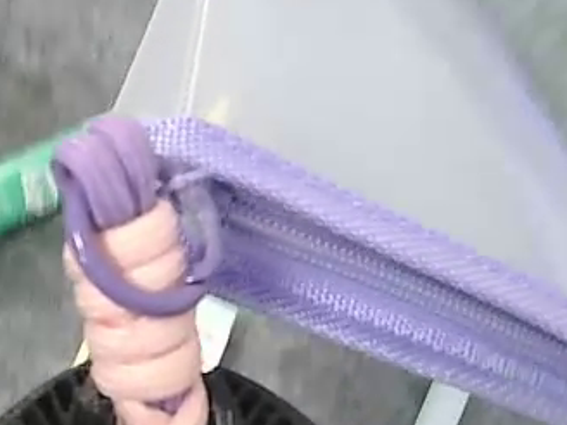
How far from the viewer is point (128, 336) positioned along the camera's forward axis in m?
0.10

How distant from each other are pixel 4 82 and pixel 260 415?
195mm

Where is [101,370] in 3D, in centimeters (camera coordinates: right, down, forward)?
(-2.6, 2.2, 10.7)

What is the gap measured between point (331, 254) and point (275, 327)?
0.423ft

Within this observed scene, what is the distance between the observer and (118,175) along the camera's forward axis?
0.318ft

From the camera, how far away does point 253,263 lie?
5.03 inches

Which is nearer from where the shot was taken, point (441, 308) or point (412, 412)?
point (441, 308)

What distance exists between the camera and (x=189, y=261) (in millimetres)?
108

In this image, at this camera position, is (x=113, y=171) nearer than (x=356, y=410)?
Yes

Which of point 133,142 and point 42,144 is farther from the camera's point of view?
point 42,144

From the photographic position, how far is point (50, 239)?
0.816 feet

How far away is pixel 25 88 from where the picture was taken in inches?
10.55

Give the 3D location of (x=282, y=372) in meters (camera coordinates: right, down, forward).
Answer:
(0.000, 0.051, 0.248)

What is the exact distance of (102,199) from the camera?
0.10 metres

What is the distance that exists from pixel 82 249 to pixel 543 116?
25.6 centimetres

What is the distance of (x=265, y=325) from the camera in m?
0.25

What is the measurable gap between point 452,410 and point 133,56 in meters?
0.17

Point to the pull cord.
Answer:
[142,361]
